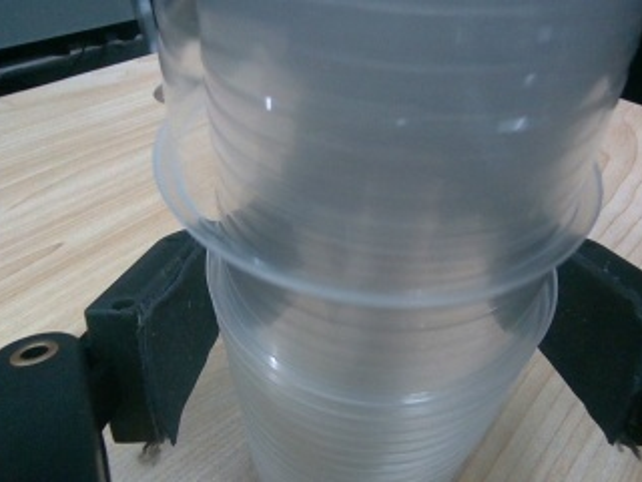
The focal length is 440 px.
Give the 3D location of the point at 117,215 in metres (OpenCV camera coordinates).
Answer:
(-0.109, -0.014, 0.237)

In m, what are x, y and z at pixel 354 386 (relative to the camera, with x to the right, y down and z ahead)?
(0.006, 0.028, 0.084)

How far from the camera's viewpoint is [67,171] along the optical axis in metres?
0.267

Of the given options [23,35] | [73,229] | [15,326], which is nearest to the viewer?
[15,326]

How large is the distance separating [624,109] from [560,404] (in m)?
0.283

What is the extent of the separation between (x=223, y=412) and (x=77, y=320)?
80 millimetres

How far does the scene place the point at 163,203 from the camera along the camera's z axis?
244 mm

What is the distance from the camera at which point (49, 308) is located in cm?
19.2

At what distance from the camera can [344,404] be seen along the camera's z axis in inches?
3.38

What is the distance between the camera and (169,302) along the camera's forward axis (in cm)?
7.5

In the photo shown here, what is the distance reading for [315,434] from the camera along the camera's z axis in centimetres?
9.2

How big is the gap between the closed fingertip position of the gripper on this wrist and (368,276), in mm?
37

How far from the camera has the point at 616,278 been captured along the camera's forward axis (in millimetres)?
77

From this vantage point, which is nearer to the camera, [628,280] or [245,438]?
[628,280]

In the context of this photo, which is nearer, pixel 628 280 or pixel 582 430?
pixel 628 280

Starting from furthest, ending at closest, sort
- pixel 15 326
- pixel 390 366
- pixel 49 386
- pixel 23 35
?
1. pixel 23 35
2. pixel 15 326
3. pixel 390 366
4. pixel 49 386

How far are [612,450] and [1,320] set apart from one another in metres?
0.244

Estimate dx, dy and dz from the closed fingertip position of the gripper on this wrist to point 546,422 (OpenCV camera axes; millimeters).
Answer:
(70, 59, 42)

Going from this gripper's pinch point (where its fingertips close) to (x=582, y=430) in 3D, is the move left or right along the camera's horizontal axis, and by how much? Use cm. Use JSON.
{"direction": "right", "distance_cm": 8.2}

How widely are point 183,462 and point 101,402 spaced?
9.6cm

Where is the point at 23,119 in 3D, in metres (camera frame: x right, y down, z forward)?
(-0.210, -0.086, 0.311)

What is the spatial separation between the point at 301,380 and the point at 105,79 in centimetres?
36.0

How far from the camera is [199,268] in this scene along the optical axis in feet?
0.282

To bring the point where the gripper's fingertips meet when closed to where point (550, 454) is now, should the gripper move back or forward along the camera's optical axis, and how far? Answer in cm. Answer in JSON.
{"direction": "forward", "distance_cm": 3.4}

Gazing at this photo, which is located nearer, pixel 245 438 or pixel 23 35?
pixel 245 438

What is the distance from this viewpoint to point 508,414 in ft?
0.518

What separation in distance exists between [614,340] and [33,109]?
1.240 feet
